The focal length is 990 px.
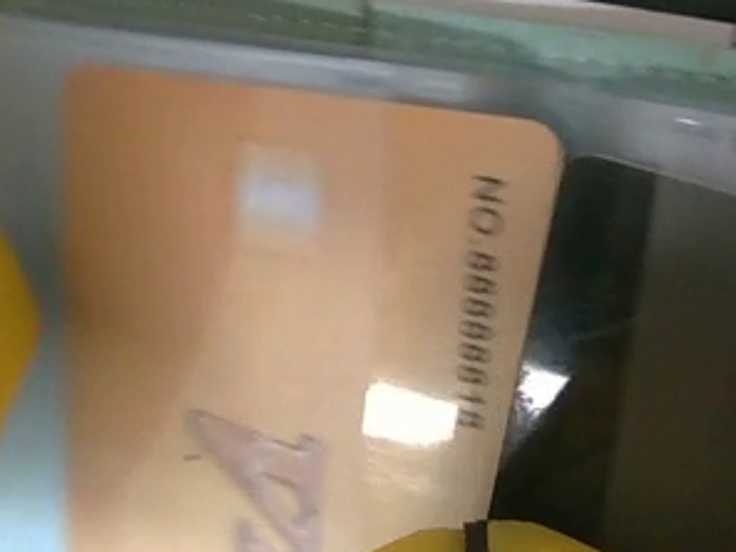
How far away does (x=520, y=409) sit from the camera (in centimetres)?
9.1

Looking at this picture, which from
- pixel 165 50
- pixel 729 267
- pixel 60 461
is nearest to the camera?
pixel 729 267

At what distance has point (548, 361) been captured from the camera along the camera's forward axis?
0.089m

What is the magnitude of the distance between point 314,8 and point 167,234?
0.093 feet

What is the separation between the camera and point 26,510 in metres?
0.132

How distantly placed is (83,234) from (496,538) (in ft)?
0.187

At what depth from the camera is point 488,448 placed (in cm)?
9.4

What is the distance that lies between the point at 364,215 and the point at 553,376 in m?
0.023

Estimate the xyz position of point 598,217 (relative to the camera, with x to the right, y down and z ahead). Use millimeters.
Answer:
(20, -5, 83)

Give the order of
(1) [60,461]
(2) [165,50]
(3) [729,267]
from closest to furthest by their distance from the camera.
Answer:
(3) [729,267]
(2) [165,50]
(1) [60,461]

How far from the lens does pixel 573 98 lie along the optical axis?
82 millimetres

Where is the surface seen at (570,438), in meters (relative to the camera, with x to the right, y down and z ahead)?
(0.019, 0.015, 0.089)

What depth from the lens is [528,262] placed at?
87 mm

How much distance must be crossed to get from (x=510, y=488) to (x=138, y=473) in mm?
47

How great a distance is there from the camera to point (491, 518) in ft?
0.315

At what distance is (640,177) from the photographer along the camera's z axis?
0.080 m

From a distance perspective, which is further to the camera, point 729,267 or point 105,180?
point 105,180

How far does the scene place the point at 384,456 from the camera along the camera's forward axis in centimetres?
10.0

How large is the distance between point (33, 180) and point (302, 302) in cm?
3.6

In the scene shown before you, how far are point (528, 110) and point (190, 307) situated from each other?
1.72 inches

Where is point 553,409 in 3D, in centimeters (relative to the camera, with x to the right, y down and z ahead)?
(1.7, 1.2, 8.9)

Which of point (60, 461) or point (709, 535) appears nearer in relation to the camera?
point (709, 535)
